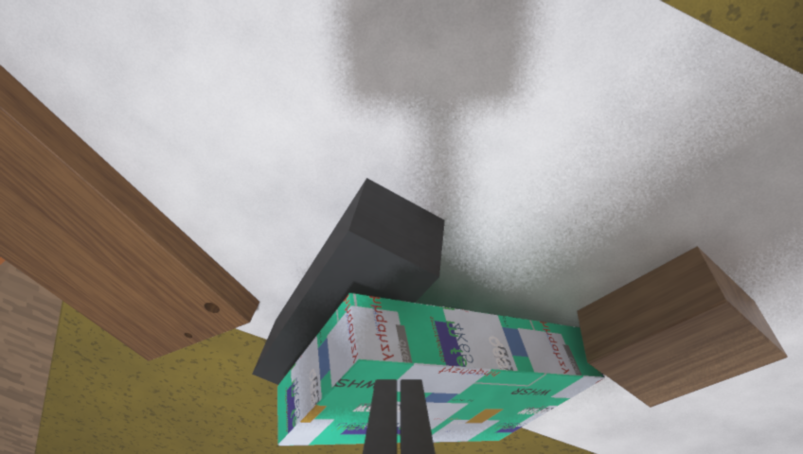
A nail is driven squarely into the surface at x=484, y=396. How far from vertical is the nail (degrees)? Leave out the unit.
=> 21
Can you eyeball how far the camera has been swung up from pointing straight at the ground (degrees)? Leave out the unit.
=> 40
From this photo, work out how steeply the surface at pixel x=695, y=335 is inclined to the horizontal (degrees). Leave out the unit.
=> 0
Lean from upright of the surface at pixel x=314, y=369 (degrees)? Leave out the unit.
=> 21
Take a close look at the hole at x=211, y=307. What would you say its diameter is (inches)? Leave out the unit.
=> 0.3
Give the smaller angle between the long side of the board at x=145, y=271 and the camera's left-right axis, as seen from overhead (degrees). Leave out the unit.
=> 57
